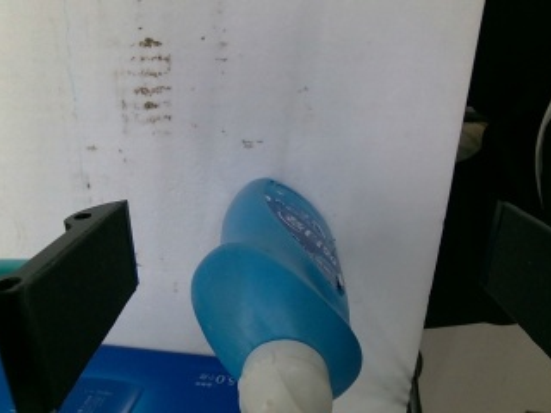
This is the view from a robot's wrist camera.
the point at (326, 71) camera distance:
281 mm
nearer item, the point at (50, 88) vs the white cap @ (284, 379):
the white cap @ (284, 379)
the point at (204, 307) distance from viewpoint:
159 mm
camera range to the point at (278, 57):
280 mm
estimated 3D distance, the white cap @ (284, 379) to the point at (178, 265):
223 mm
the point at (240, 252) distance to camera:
162 mm
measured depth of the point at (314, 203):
309 mm
